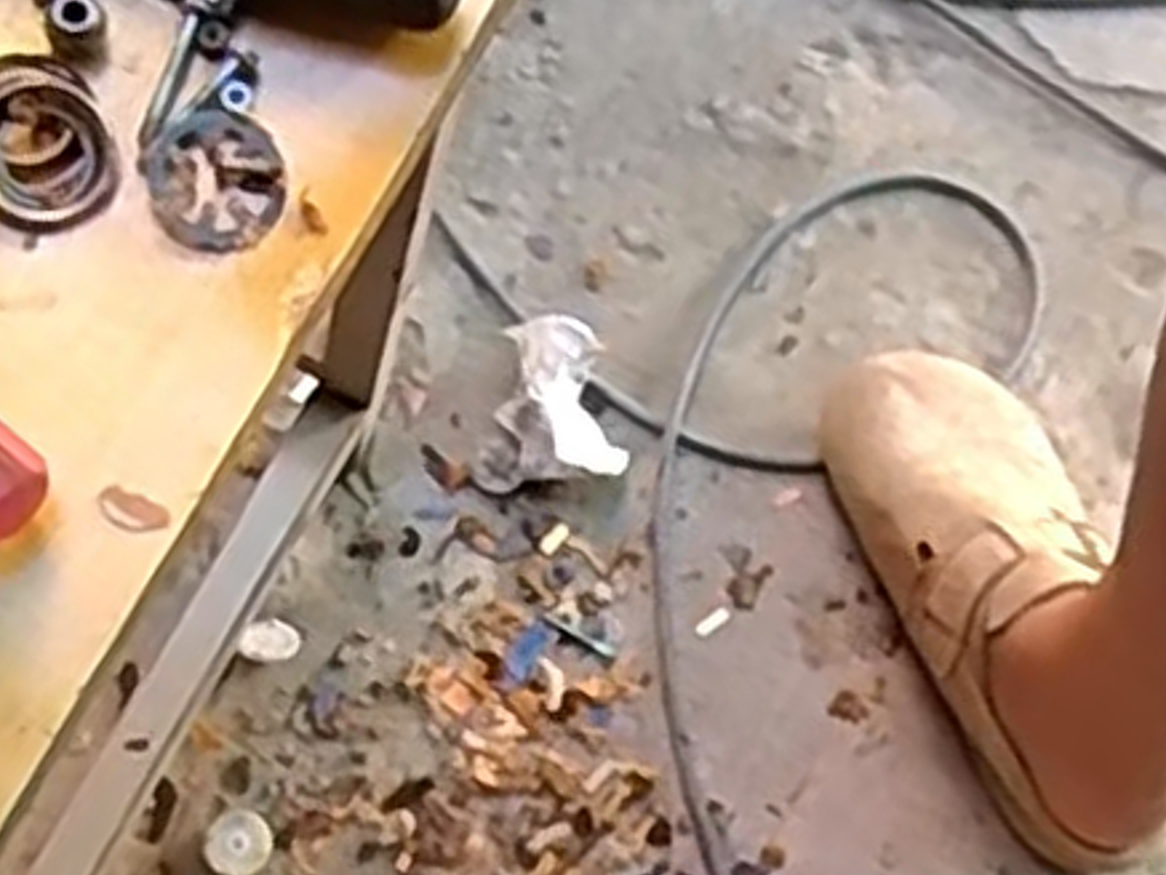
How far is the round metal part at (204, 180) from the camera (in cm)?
40.7
